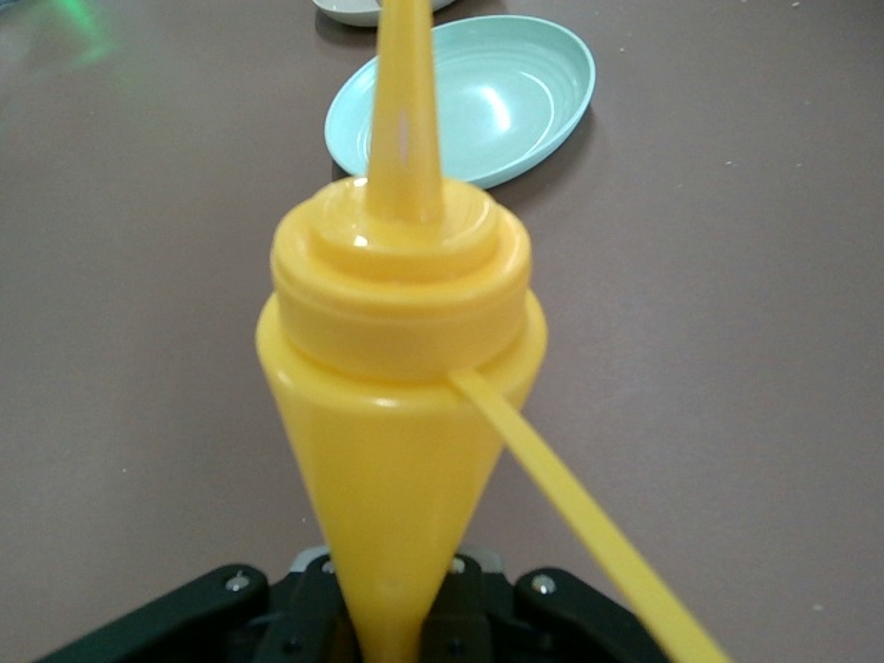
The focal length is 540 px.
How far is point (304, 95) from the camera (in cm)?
48.4
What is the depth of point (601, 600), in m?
0.105
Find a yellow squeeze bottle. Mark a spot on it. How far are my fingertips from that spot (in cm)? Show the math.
Where the fingertips would meet: at (410, 528), depth: about 16.4 cm
Yellow squeeze bottle: at (401, 265), depth: about 10.5 cm
Ahead = object depth - fingertip depth = 10.5 - 16.4 = -5.9 cm
Right of the fingertips: about 0.2 cm
Down from the fingertips: about -7.3 cm
Total distance = sqrt(ahead^2 + right^2 + down^2) = sqrt((-5.9)^2 + 0.2^2 + (-7.3)^2) = 9.4 cm
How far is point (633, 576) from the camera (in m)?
0.179
